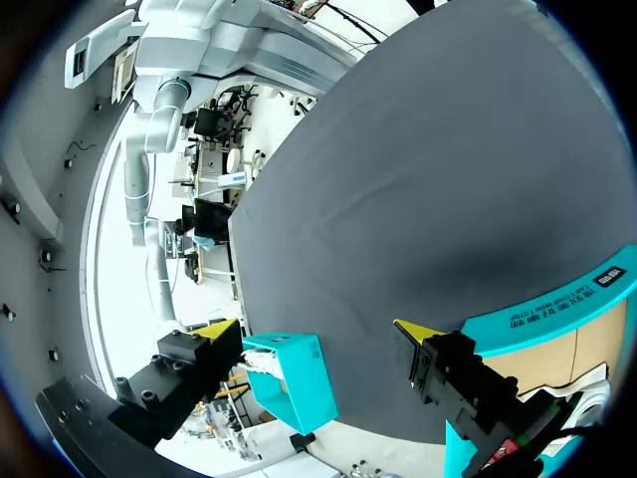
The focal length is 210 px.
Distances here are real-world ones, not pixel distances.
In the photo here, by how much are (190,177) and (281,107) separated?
1913mm

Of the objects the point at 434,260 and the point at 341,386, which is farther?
the point at 341,386

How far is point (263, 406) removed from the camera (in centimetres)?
62.4

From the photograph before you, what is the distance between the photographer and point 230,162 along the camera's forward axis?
7.836ft

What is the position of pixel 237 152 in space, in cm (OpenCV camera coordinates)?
(-99.7, -114.8, 234.1)

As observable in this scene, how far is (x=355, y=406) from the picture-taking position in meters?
0.45

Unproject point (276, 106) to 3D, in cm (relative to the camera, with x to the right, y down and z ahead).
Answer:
(-53.6, -183.1, 232.3)

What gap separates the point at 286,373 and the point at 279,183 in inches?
23.82

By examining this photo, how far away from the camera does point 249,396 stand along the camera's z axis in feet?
8.60

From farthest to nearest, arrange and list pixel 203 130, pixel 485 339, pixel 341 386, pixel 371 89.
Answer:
pixel 203 130
pixel 341 386
pixel 371 89
pixel 485 339

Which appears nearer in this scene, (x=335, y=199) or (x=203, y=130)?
(x=335, y=199)

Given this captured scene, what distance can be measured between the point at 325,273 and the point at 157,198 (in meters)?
3.50

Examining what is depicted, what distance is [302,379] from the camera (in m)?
0.48

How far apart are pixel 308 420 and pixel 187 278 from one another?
9.638 feet

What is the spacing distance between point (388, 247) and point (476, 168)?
0.23 m

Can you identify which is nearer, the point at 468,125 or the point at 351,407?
the point at 468,125

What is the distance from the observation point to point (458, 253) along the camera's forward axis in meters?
0.29

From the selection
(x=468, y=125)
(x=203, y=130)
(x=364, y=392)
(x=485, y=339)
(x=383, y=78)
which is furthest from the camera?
(x=203, y=130)

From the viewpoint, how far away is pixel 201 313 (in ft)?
8.67

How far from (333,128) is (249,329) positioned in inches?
38.88

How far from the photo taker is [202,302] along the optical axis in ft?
8.90

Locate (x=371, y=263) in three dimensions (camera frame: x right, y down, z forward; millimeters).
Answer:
(115, 40, 427)

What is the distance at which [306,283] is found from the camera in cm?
60.3
